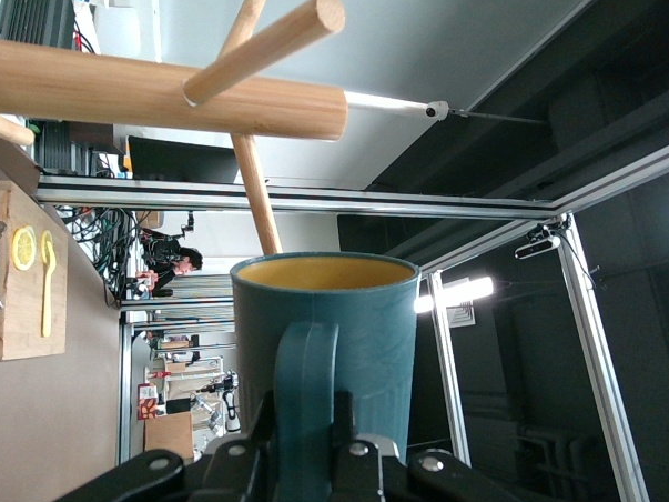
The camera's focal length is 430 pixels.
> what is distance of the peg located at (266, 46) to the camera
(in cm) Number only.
12.4
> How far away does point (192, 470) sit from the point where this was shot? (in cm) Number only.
11.4
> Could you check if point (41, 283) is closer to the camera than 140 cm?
Yes
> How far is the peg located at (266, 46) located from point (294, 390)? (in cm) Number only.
10.2
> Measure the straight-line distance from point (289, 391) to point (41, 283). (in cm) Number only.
71.5
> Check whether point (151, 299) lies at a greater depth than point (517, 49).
No
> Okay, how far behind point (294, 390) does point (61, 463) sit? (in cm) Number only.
74.0
